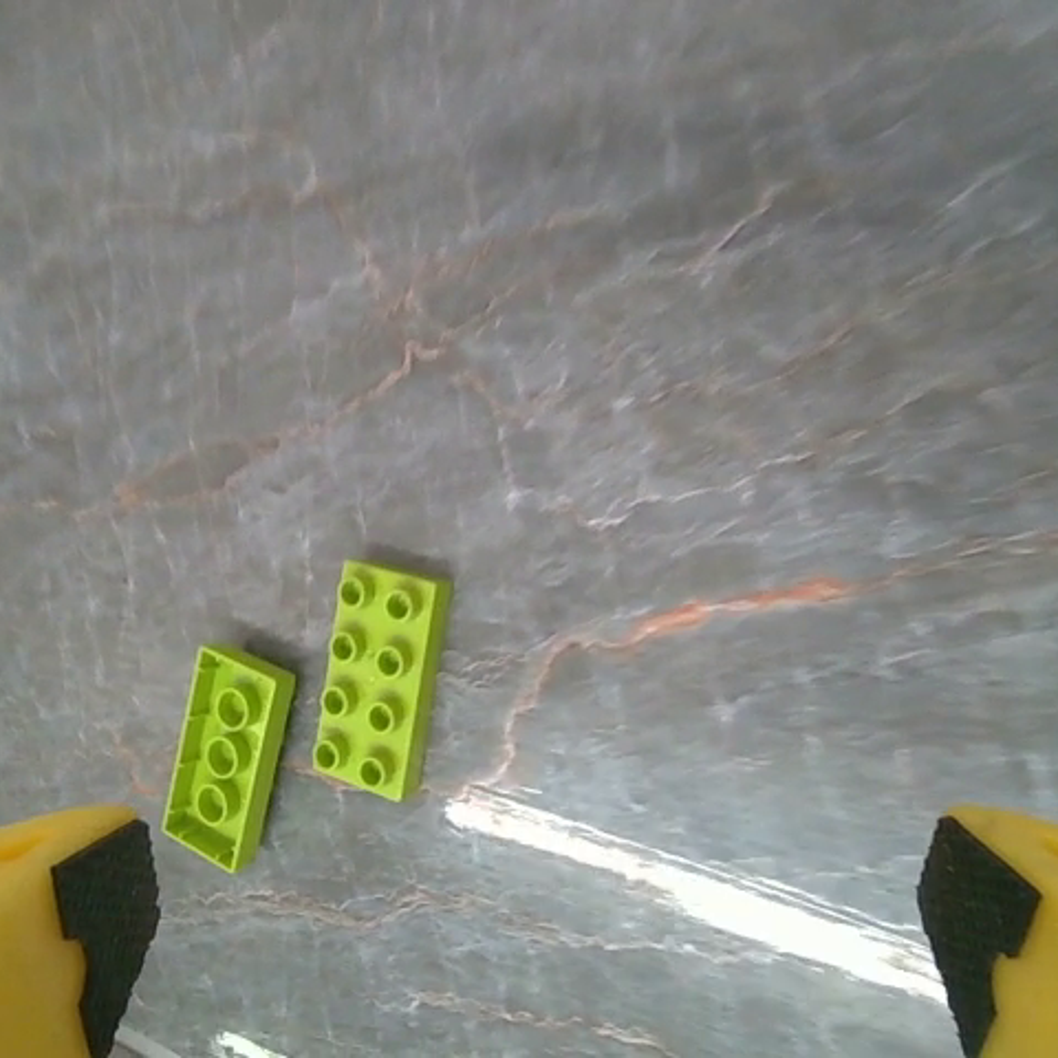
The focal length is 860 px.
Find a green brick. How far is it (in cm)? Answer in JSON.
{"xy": [239, 704], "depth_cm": 27.0}
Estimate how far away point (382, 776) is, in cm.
23.8
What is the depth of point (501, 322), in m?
0.238
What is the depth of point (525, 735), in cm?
23.6
